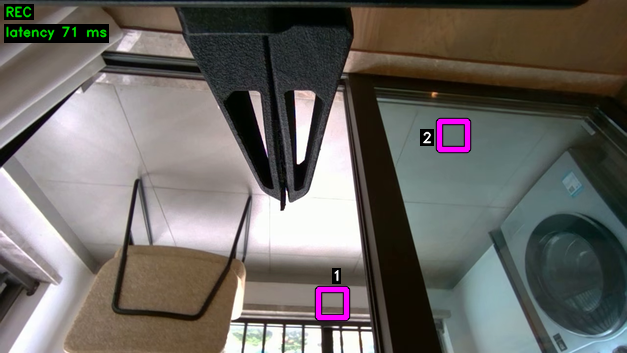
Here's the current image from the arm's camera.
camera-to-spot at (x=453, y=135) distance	1.0 metres
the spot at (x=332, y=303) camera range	2.2 metres
